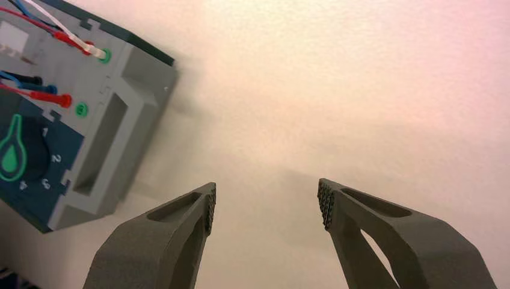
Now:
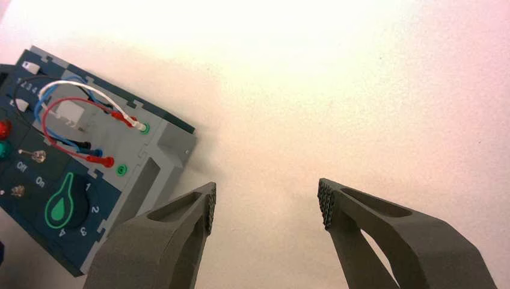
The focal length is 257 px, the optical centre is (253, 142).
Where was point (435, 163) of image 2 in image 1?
[477, 94]
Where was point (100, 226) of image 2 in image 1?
[64, 178]
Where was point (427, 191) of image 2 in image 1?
[461, 129]
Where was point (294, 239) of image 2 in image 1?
[296, 188]
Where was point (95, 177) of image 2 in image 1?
[53, 120]
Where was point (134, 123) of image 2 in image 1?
[86, 47]
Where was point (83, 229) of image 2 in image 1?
[45, 181]
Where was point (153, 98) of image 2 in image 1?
[123, 25]
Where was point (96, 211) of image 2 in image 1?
[58, 160]
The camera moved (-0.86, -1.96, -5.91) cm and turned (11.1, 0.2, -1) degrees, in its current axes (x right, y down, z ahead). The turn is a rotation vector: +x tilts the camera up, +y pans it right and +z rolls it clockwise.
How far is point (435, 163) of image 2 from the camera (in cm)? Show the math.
Same point in image 1: (477, 94)
Lens distortion: small
With the camera's turn undone = (477, 94) rotated by (-11.1, -0.2, 1) degrees = (472, 148)
Disparity in x = 472 - 435 = 37 px
Pixels from centre = 472 - 253 = 219 px
Depth = (focal length * move right - pixels from centre * move ahead) / disparity = (257 * (-0.86) - 219 * (-5.91)) / 37 = (-221.02 - (-1294.29)) / 37 = 1073.27 / 37 = 29.0 cm
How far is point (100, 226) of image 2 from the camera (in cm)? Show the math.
Same point in image 1: (64, 178)
Lens distortion: small
With the camera's turn undone = (64, 178) rotated by (-11.1, -0.2, 1) degrees = (53, 227)
Disparity in x = 53 - 100 = -47 px
Pixels from centre = 53 - 253 = -200 px
Depth = (focal length * move right - pixels from centre * move ahead) / disparity = (257 * (-0.86) - (-200) * (-5.91)) / (-47) = (-221.02 - 1182) / (-47) = -1403.02 / (-47) = 29.9 cm
